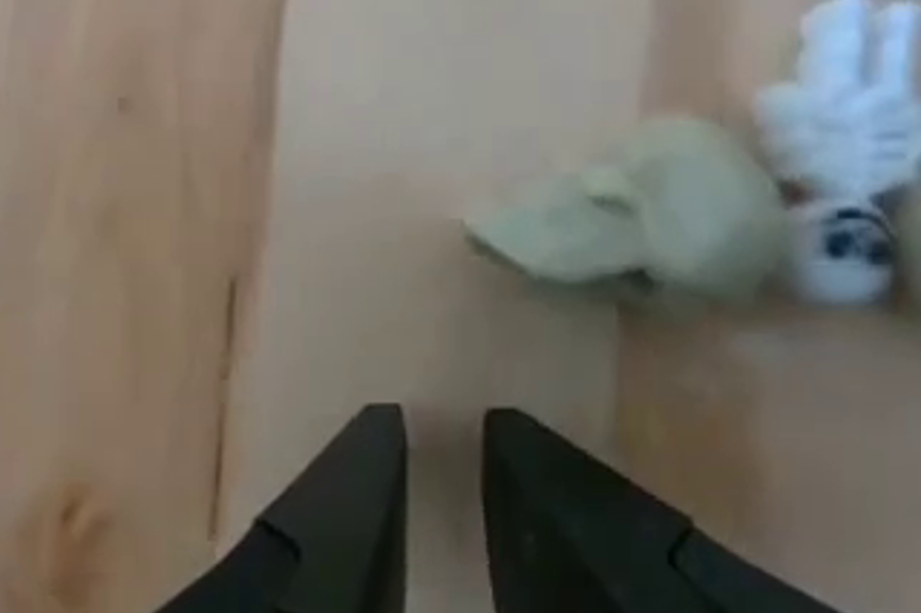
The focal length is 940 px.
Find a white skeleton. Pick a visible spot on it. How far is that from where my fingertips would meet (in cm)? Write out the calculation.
Where the fingertips would meet: at (449, 448), depth ~ 11.0 cm
White skeleton: at (850, 122), depth ~ 10.5 cm
Forward = object depth - fingertip depth = 10.5 - 11.0 = -0.5 cm
Right of the fingertips ~ 4.5 cm
Down from the fingertips ~ -3.8 cm
Straight-line distance = sqrt(forward**2 + right**2 + down**2) = sqrt((-0.5)**2 + 4.5**2 + (-3.8)**2) = 5.9 cm
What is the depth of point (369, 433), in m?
0.096
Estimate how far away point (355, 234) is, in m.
0.110
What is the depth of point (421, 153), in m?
0.111
